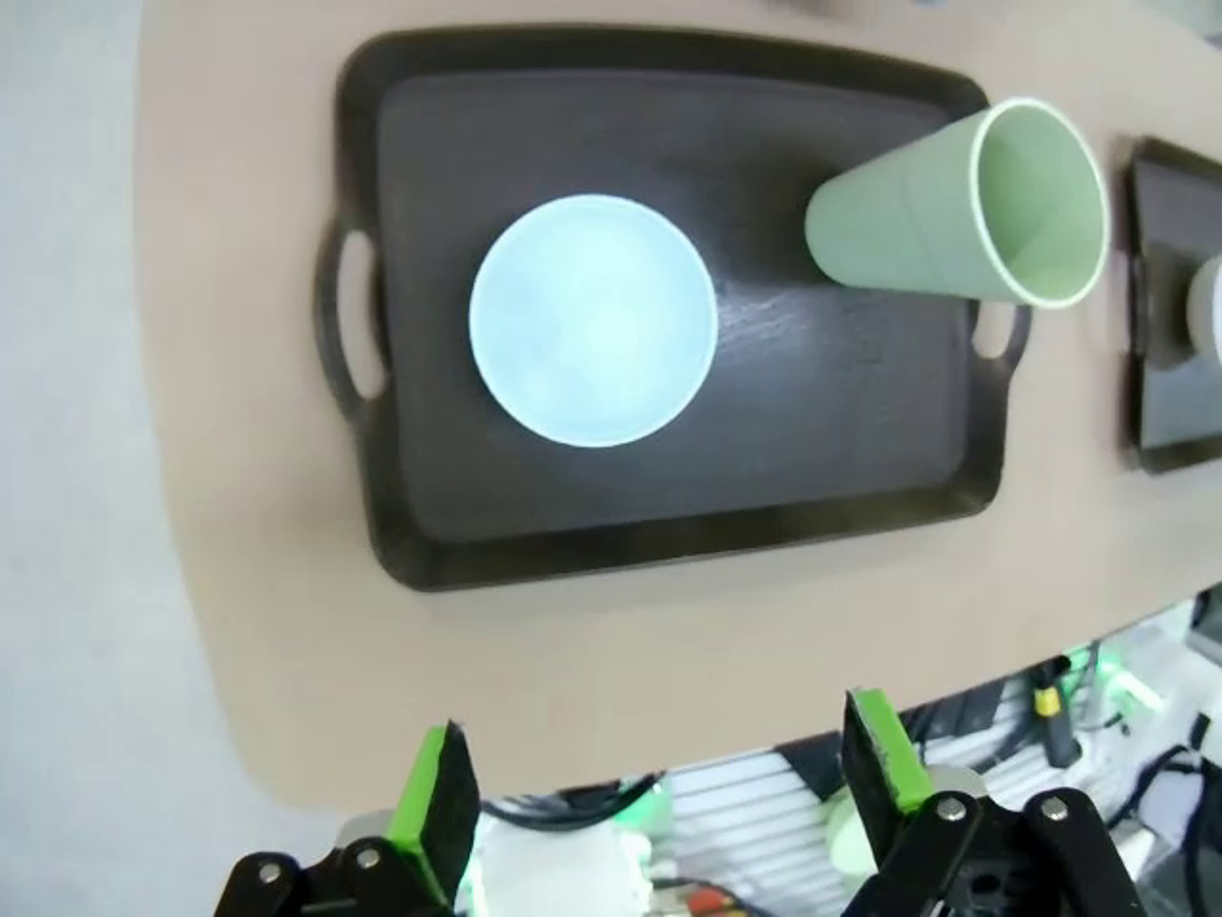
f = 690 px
What's the depth to the blue bowl? Answer in cm. Digits only.
=> 34.7
I'm about to grab the blue bowl. How wide is it? Answer in cm. Digits only.
=> 13.2
